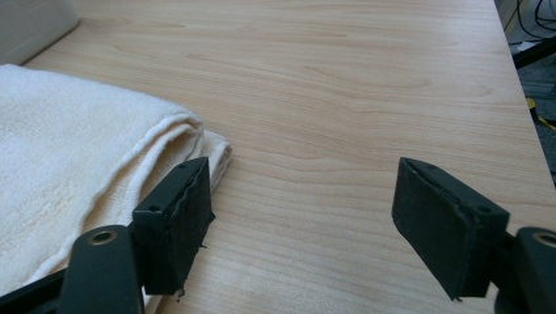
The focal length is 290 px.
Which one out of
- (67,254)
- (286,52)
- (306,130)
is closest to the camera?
(67,254)

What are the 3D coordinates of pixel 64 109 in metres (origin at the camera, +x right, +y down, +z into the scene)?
(-0.113, -0.025, 0.150)

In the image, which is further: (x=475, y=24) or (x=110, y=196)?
(x=475, y=24)

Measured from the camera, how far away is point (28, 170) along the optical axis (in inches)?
5.41

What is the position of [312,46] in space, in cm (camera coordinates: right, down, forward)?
(3.3, -10.2, 26.3)

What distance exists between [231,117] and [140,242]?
15.4cm

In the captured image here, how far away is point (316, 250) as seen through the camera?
0.144 metres

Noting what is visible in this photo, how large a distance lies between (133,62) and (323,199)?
23.1 centimetres

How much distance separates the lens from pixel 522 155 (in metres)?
0.169

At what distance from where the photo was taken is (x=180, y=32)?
11.97 inches

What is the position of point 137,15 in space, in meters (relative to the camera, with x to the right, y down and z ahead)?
(-0.170, -0.172, 0.343)

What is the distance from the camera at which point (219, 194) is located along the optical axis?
0.171 metres

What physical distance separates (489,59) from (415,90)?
77mm

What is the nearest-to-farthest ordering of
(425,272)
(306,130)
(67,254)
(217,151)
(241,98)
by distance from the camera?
(67,254)
(425,272)
(217,151)
(306,130)
(241,98)

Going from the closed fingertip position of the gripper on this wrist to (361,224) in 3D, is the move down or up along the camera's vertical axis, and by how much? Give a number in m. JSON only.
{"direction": "down", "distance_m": 0.029}

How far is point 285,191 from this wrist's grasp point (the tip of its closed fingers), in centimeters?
5.7

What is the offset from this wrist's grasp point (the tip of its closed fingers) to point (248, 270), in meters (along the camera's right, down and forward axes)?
(-0.023, 0.050, 0.028)

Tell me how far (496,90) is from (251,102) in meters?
0.180

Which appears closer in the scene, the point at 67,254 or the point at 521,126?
the point at 67,254

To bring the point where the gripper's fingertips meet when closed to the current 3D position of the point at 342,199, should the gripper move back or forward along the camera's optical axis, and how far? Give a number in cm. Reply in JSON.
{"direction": "forward", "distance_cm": 4.9}

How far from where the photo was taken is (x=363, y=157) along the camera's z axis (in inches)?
7.00

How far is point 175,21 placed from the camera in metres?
0.322

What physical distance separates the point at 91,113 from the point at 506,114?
0.255m

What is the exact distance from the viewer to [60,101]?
0.499 feet

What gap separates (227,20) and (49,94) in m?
0.208

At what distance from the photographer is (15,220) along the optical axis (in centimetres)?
12.1

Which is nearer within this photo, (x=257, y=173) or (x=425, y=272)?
(x=425, y=272)
